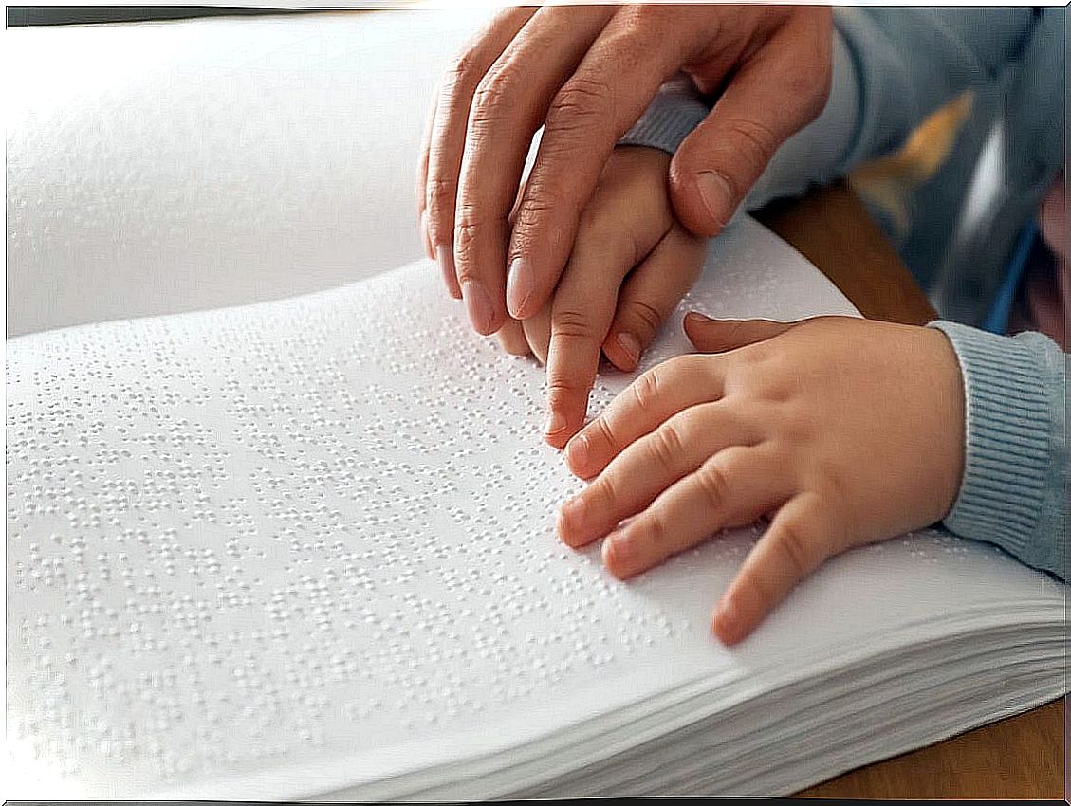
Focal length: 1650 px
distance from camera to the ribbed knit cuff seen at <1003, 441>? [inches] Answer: 18.0 in.
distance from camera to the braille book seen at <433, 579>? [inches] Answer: 17.4 in.
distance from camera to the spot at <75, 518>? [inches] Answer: 17.7 in.
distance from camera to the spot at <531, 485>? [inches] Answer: 18.6 in.
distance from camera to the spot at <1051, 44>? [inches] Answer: 26.7 in.
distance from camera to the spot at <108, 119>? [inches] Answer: 24.2 in.
